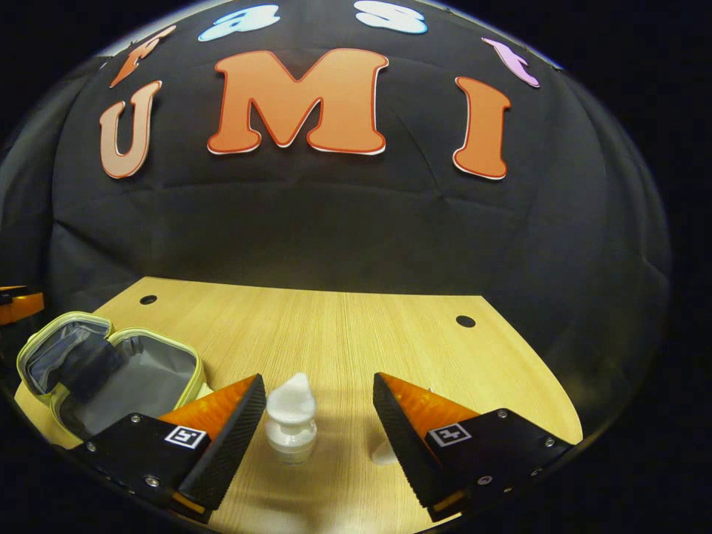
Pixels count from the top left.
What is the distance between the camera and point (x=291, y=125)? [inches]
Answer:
14.7 inches
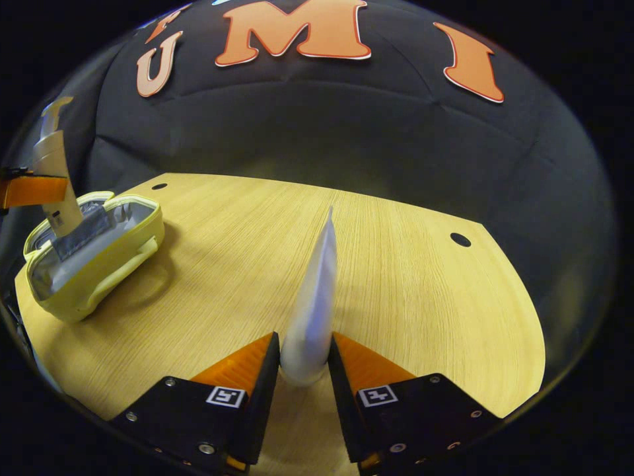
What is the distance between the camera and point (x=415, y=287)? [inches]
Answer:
11.0 inches
